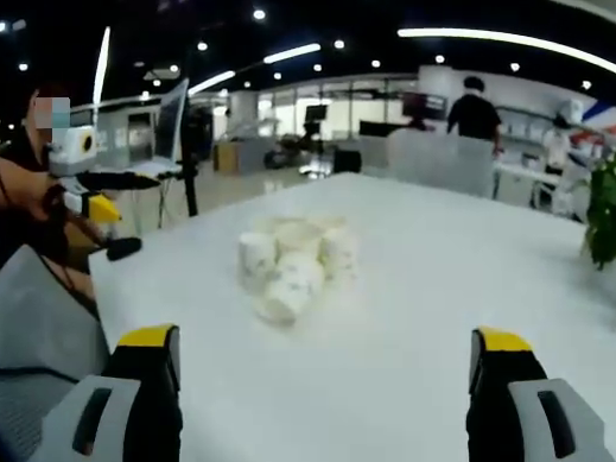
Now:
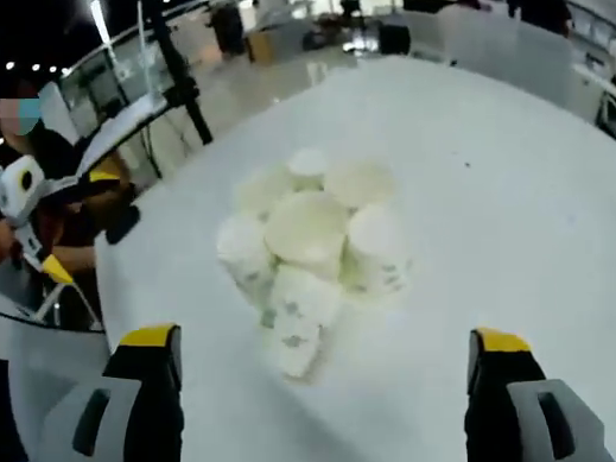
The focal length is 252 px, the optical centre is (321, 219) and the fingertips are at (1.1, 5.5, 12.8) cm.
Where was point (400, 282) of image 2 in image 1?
[355, 272]
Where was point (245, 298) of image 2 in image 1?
[246, 292]
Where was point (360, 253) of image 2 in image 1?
[332, 244]
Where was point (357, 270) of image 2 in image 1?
[329, 259]
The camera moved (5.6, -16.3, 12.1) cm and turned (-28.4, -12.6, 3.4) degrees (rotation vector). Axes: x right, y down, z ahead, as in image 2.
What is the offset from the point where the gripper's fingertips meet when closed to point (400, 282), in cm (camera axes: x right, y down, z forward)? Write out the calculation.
Same point in image 1: (355, 272)
Lens distortion: small
Without the rotation = (355, 272) rotated by (28.4, 12.6, -3.4) degrees = (416, 139)
Disparity in y = 139 - 282 = -143 px
Pixels from centre = 139 - 219 = -80 px
Depth = (focal length * move down - pixels from centre * move ahead) / disparity = (252 * (-16.3) - (-80) * 12.1) / (-143) = (-4107.6 - (-968)) / (-143) = -3139.6 / (-143) = 22.0 cm
Right of the camera: about 7.3 cm
Down from the camera: about 5.8 cm
From the fingertips = (right, down, depth) - fingertips = (7.3, 5.8, 22.0) - (1.1, 5.5, 12.8) = (6.2, 0.3, 9.2) cm
If I closed now, would that point be between the fingertips? no
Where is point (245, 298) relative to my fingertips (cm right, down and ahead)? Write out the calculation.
Same point in image 1: (246, 292)
Lens distortion: small
Without the rotation = (246, 292) rotated by (28.4, 12.6, -3.4) degrees = (306, 166)
Disparity in y = 166 - 298 = -132 px
Pixels from centre = 166 - 219 = -53 px
Depth = (focal length * move down - pixels from centre * move ahead) / disparity = (252 * (-16.3) - (-53) * 12.1) / (-132) = (-4107.6 - (-641.3)) / (-132) = -3466.3 / (-132) = 26.3 cm
Right of the camera: about -8.6 cm
Down from the camera: about 8.8 cm
From the fingertips = (right, down, depth) - fingertips = (-8.6, 8.8, 26.3) - (1.1, 5.5, 12.8) = (-9.7, 3.3, 13.5) cm
If I closed now, would that point be between the fingertips? no
